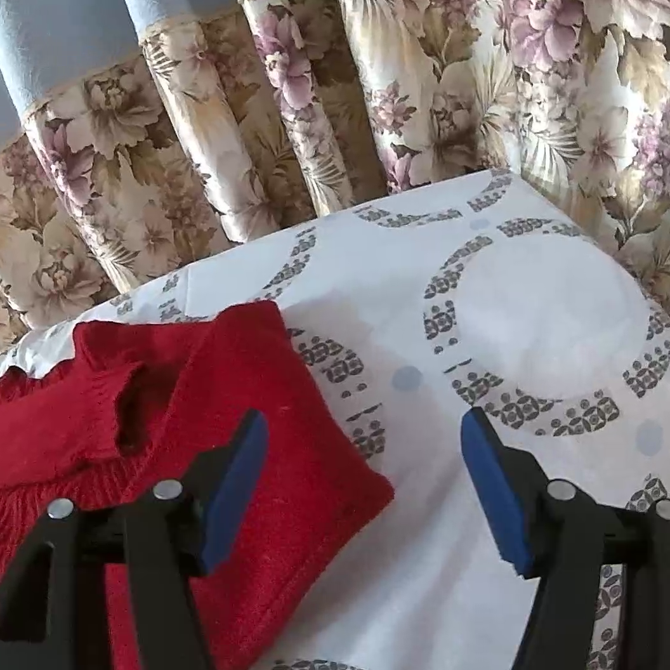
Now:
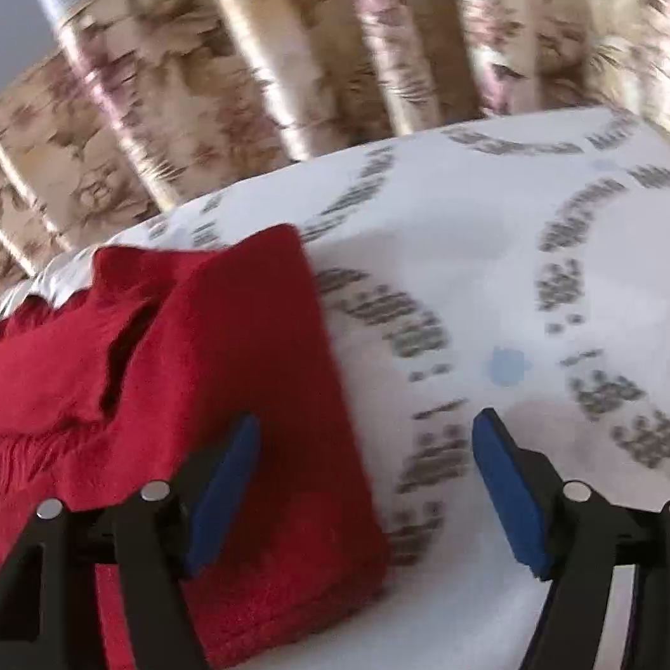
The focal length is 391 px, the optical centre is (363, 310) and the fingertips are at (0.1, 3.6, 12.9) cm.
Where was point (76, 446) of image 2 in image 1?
[94, 480]
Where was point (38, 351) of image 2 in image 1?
[33, 414]
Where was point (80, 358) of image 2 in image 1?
[83, 413]
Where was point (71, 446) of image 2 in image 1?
[88, 482]
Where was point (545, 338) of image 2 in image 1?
[432, 357]
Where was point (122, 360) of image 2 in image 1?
[128, 409]
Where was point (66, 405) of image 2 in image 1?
[77, 451]
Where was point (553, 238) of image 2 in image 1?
[435, 287]
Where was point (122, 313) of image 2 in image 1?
[115, 375]
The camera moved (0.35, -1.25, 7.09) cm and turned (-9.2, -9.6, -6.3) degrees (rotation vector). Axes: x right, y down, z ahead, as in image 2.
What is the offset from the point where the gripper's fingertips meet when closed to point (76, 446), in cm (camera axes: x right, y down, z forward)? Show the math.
Match in image 1: (94, 480)
Lens distortion: significant, but it mostly cancels in the depth
Corrected for the turn = (94, 480) rotated by (9.2, 9.6, 6.3) degrees = (180, 375)
Shift in x = 180 - 76 = 104 px
Pixels from centre = 180 - 363 = -183 px
Depth = (focal length * move right - pixels from centre * move ahead) / shift = (391 * 0.35 - (-183) * 7.09) / 104 = (136.85 - (-1297.47)) / 104 = 1434.32 / 104 = 13.8 cm
Right of the camera ~ -13.4 cm
Down from the camera ~ 6.4 cm
From the fingertips = (right, down, depth) - fingertips = (-13.4, 6.4, 13.8) - (0.1, 3.6, 12.9) = (-13.5, 2.8, 0.9) cm
Would closing now pinch that exact spot? no
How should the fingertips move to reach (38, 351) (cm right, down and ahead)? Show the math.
Match in image 1: (33, 414)
Lens distortion: too large to triangulate
Depth ~ 21.4 cm
Right of the camera ~ -24.1 cm
Down from the camera ~ 3.1 cm
From the fingertips = (right, down, depth) - fingertips = (-24.1, 3.1, 21.4) - (0.1, 3.6, 12.9) = (-24.2, -0.5, 8.5) cm
Would closing now pinch that exact spot? no
